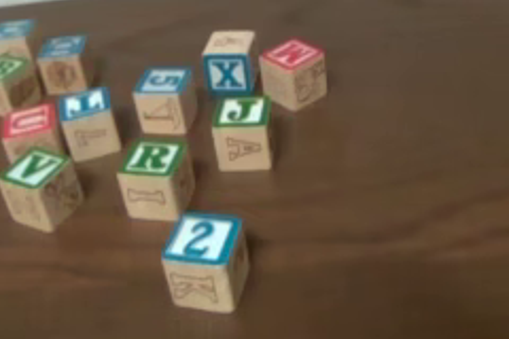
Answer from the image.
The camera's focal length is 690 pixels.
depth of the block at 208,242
29.9 centimetres
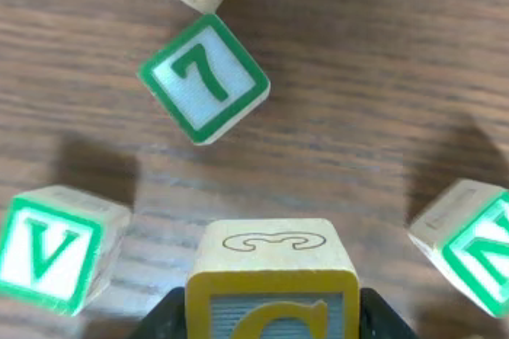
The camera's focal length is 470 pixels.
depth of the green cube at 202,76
14.2 centimetres
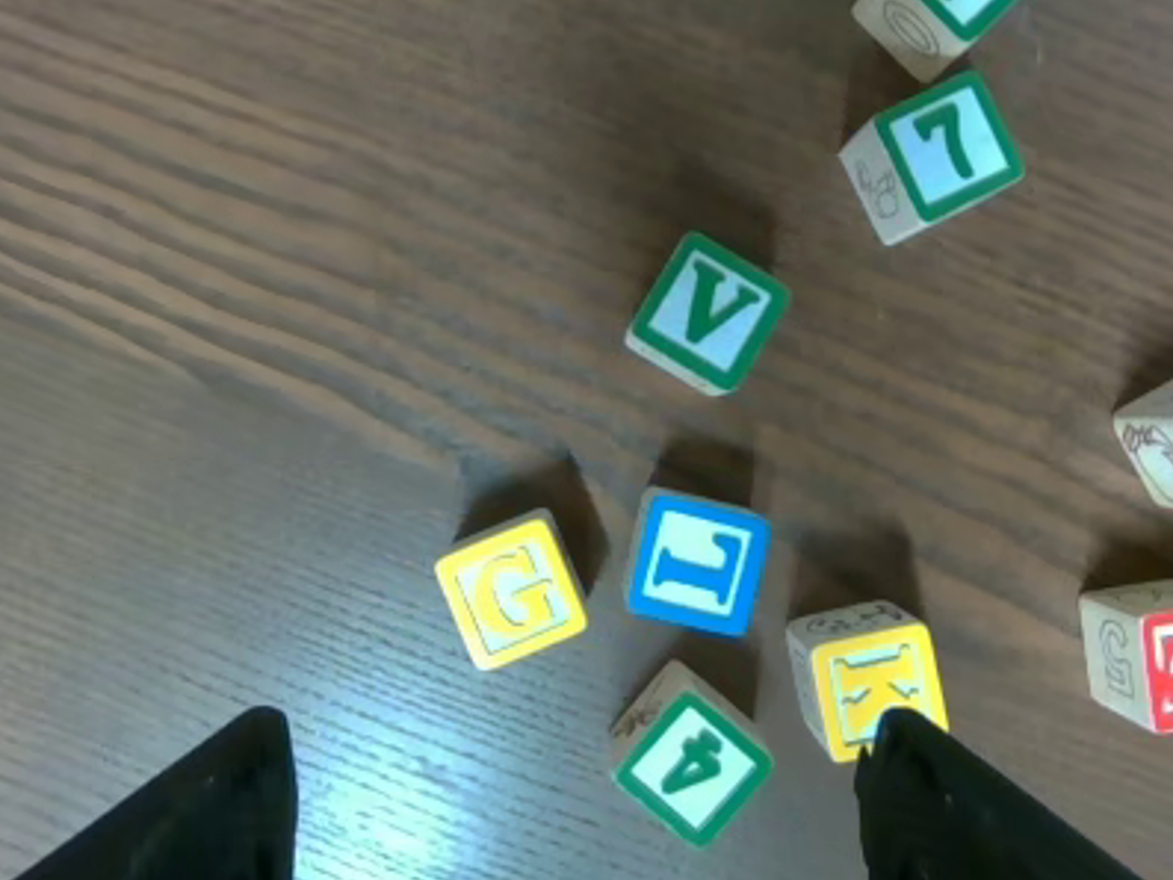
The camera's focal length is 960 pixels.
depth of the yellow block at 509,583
23.7 centimetres
